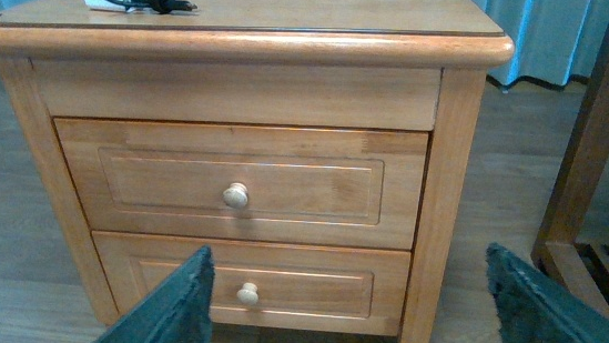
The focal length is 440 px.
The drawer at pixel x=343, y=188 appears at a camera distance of 44 centimeters.
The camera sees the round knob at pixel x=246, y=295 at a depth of 52 centimeters.
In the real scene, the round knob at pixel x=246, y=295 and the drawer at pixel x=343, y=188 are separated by 19 centimeters, point to point.
